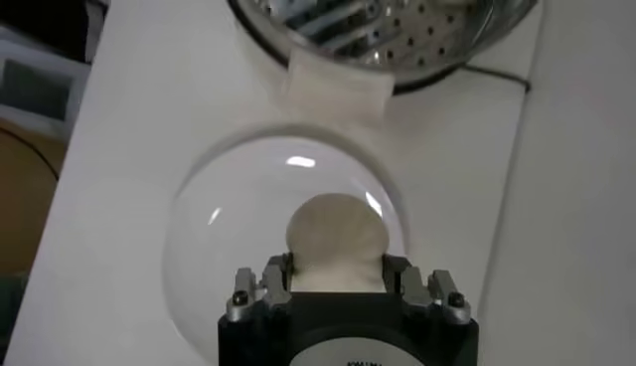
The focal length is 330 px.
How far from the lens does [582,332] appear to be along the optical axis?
0.317m

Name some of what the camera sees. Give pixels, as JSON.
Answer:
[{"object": "pale bun", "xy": [336, 239]}]

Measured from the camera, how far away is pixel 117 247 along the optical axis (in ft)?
1.359

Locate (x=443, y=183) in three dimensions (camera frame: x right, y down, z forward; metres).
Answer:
(0.174, -0.005, 0.471)

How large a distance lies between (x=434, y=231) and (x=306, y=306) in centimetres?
35.3

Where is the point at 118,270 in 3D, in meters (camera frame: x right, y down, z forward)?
(-0.257, 0.105, 0.413)

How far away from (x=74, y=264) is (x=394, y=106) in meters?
0.465

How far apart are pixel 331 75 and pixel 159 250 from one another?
1.055ft

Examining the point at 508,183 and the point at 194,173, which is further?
the point at 508,183

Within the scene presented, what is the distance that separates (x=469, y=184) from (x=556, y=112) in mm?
142

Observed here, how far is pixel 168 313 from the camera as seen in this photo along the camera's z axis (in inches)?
16.05

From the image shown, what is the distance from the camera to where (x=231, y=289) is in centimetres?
42.8

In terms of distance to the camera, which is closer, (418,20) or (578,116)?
(418,20)

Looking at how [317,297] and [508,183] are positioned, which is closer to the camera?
[317,297]

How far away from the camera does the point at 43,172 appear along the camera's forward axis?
104.3 centimetres

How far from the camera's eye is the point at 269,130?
44.3 cm

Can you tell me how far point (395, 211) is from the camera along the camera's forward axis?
0.444 m

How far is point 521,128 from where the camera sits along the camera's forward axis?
0.488 meters
